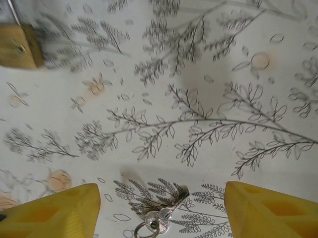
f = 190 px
to point at the padlock at 17,47 how must the gripper move in left right and up down
A rough figure will do.
left by 3 in / up by 2 in
to point at the silver key at 171,210 how must the gripper move in left right and up down
A rough figure will do.
right by 0 in / down by 1 in
How much more must the gripper move forward for its fingers to be level with the padlock at 17,47? A rough figure will do.
approximately 2 in
